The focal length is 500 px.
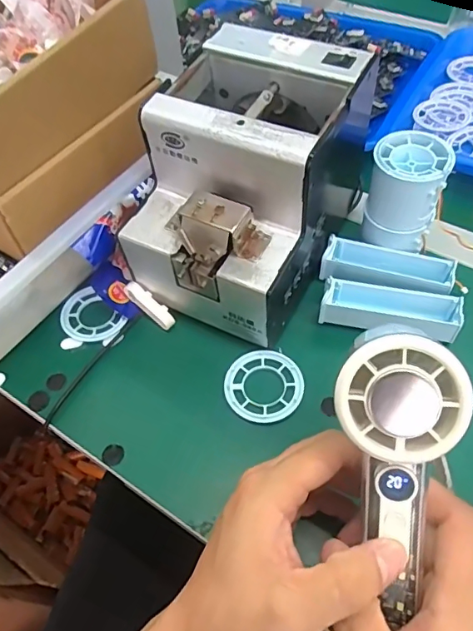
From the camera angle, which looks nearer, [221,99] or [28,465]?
[221,99]

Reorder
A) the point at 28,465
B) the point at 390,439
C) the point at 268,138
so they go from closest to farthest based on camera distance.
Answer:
the point at 390,439, the point at 268,138, the point at 28,465

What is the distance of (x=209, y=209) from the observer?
33.2cm

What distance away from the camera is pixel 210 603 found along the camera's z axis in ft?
0.78

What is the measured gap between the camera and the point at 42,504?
3.190 ft

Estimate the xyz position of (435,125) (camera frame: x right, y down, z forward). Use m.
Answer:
(0.209, -0.200, 0.522)

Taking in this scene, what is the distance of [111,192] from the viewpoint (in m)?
0.37

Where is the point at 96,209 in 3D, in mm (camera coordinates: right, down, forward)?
(-102, -77, 361)

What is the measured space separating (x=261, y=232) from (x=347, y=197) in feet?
0.45

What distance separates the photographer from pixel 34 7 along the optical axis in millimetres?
324

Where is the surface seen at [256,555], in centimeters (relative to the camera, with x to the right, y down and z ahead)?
(0.9, 11.3, 23.3)

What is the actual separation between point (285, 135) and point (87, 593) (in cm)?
44.3

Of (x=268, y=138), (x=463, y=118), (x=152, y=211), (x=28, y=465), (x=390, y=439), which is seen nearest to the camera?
(x=390, y=439)

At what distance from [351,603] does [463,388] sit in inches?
4.11

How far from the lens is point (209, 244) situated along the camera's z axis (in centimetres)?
33.7

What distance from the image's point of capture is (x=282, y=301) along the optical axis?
1.189 feet

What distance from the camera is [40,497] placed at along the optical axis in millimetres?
977

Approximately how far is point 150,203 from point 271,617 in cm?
27.8

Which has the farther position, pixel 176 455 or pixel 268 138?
pixel 176 455

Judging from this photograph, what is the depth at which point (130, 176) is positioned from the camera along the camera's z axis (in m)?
0.38

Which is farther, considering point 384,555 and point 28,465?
point 28,465

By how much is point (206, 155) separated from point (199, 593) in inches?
10.30

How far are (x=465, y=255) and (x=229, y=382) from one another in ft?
0.78
